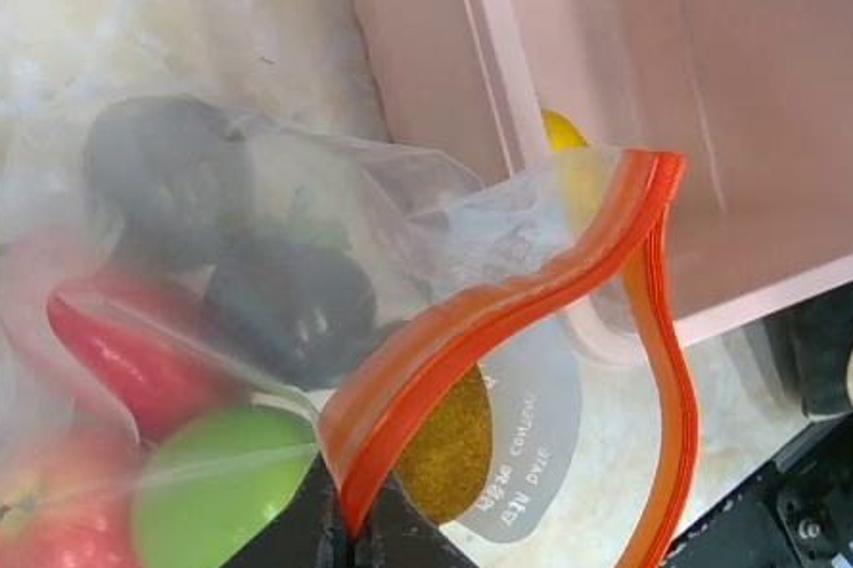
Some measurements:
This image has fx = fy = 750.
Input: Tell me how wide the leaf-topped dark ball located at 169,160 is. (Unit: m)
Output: The leaf-topped dark ball located at 169,160: about 0.076 meters.
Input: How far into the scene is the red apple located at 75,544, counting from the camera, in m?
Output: The red apple located at 75,544 sits about 0.268 meters away.
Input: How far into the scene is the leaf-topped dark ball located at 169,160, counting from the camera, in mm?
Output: It's 352 millimeters away.
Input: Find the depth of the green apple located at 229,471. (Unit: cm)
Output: Estimated at 26.3 centimeters.
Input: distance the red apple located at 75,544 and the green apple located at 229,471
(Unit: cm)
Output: Roughly 6.2 centimeters.
